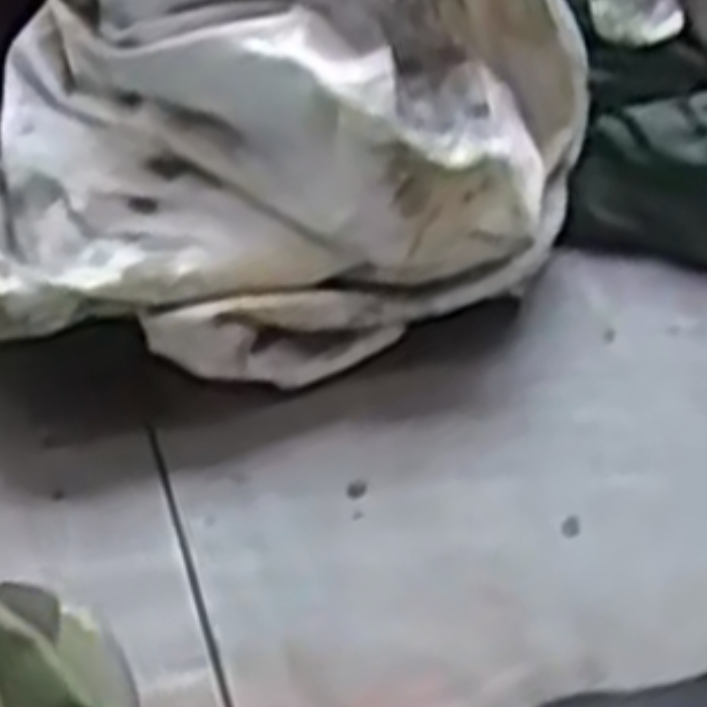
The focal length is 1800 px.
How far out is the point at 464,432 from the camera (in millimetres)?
484

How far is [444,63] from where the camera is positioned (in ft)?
1.747

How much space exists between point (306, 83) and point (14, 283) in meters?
0.097

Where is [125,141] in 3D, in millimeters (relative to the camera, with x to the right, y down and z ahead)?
(-65, -60, 507)

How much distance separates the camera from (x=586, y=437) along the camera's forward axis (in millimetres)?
486

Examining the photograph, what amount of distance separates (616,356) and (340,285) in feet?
0.266

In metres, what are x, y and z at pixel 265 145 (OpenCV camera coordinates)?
(-0.024, -0.058, 0.497)

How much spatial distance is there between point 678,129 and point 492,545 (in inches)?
6.31

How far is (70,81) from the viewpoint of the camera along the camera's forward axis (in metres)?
0.531

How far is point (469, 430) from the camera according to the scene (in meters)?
0.485

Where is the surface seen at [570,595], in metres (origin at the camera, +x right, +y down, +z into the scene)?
(0.053, 0.059, 0.446)

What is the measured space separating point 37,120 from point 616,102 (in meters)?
0.176

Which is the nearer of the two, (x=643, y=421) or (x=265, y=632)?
(x=265, y=632)

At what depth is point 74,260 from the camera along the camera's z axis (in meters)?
0.476

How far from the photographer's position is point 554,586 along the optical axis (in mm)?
449

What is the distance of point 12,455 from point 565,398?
0.151m

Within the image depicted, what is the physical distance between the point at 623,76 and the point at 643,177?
0.037 meters

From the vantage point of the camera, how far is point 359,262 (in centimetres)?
49.1

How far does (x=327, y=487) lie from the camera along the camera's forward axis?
18.37 inches

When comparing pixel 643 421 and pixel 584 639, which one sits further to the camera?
pixel 643 421
